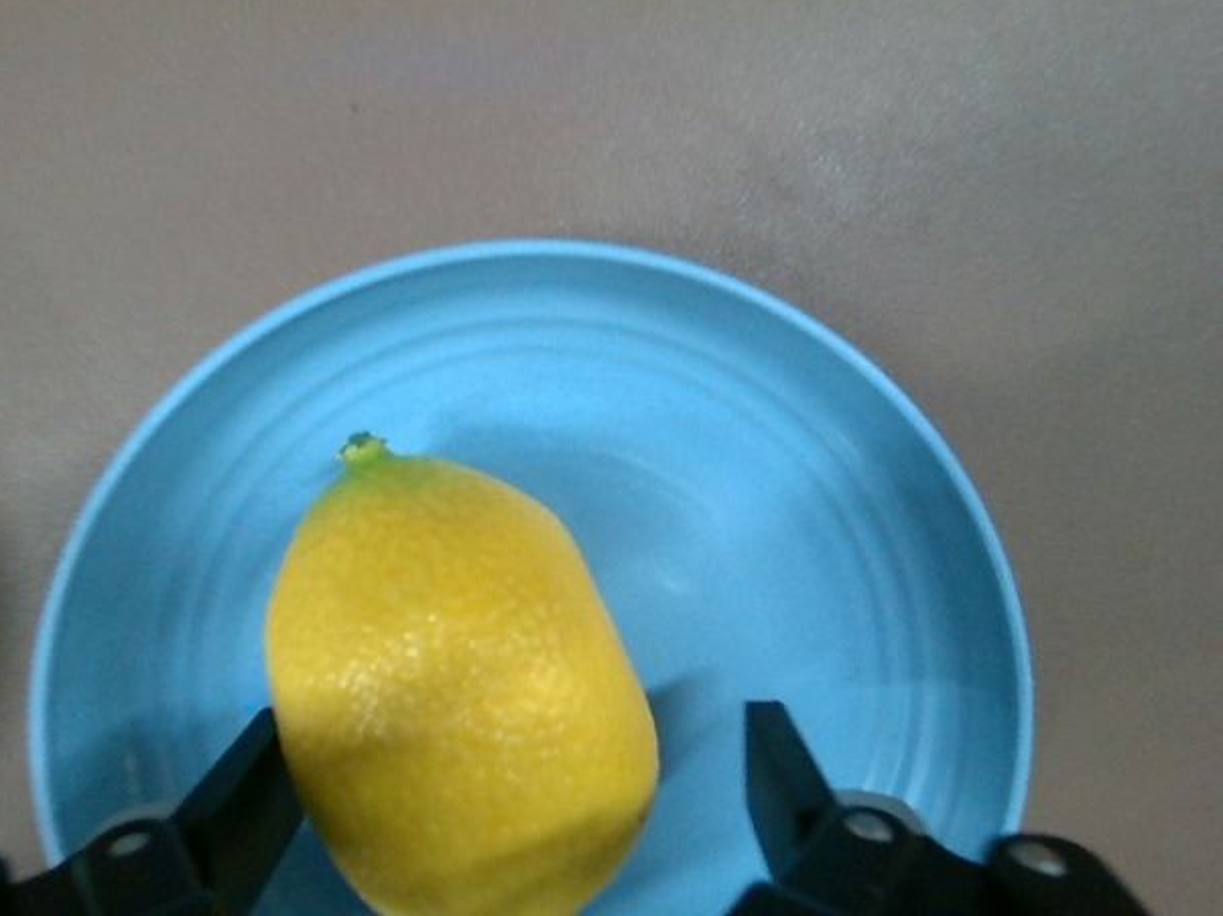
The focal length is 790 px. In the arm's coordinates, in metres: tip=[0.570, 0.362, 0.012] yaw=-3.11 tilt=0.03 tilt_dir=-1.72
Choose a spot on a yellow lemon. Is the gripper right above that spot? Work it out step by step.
Yellow lemon: pixel (458, 683)
Spot straight below the gripper: (526, 717)
Error right in the image ~ -0.007 m
Error up in the image ~ 0.028 m
Image right, in the arm's axes = (cos(yaw), sin(yaw)) = (cos(-3.11), sin(-3.11)) = (-1.000, -0.032)
Image up, in the arm's axes = (-sin(yaw), cos(yaw)) = (0.032, -1.000)
Move = error right * image right + error up * image up = -0.007 * (-1.000, -0.032) + 0.028 * (0.032, -1.000) = (0.008, -0.028) m
Goal = tip + move = (0.570, 0.362) + (0.008, -0.028) = (0.578, 0.334) m
Length of the move = sqrt(0.008**2 + (-0.028)**2) = 0.029 m
Lined up (within 0.02 m)? 0.029 >= 0.02, so no
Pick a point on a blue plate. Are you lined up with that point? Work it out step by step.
Blue plate: pixel (815, 490)
Spot straight below the gripper: (526, 717)
Error right in the image ~ 0.058 m
Error up in the image ~ 0.048 m
Image right, in the arm's axes = (cos(yaw), sin(yaw)) = (cos(-3.11), sin(-3.11)) = (-1.000, -0.032)
Image up, in the arm's axes = (-sin(yaw), cos(yaw)) = (0.032, -1.000)
Move = error right * image right + error up * image up = 0.058 * (-1.000, -0.032) + 0.048 * (0.032, -1.000) = (-0.056, -0.050) m
Goal = tip + move = (0.570, 0.362) + (-0.056, -0.050) = (0.514, 0.312) m
Length of the move = sqrt((-0.056)**2 + (-0.050)**2) = 0.075 m
Lined up (within 0.02 m)? 0.075 >= 0.02, so no
